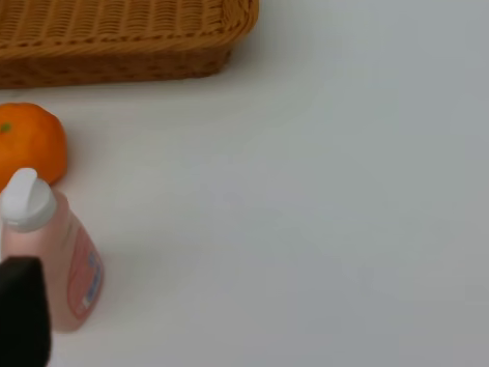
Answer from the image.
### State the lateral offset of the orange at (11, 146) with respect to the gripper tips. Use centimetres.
17.1 cm left

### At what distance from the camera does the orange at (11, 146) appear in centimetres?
44.1 cm

